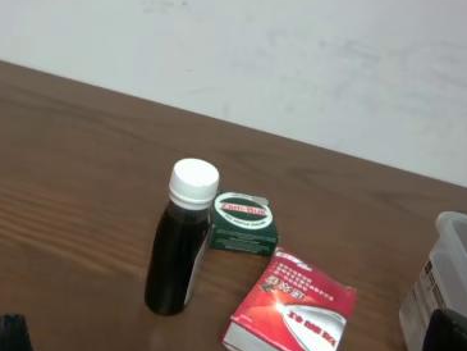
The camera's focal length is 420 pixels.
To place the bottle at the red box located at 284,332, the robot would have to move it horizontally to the right in the image.
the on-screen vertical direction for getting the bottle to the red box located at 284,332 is down
